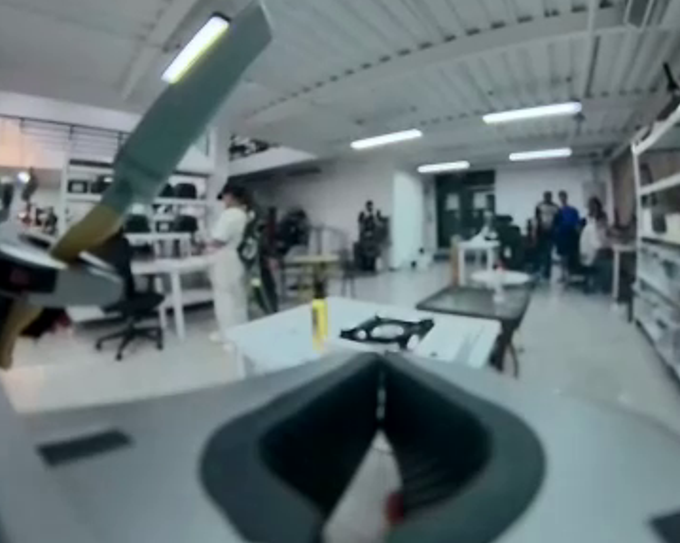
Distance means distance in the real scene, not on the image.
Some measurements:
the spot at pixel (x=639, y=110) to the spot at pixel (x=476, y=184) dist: 3.151 meters
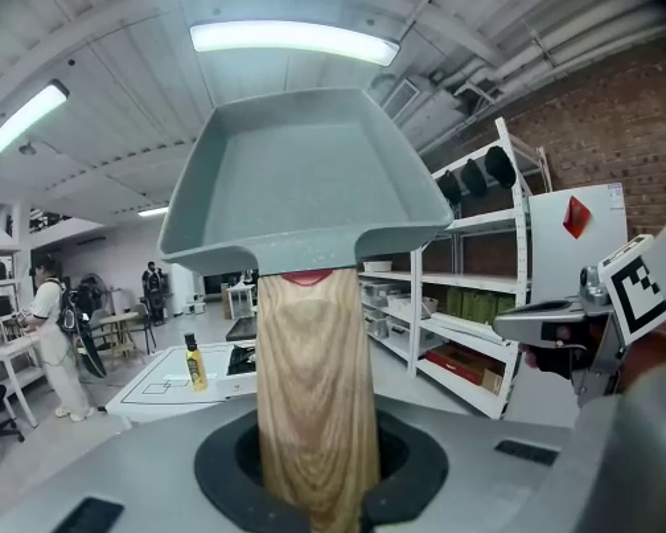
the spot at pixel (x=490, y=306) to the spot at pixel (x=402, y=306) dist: 0.893 meters
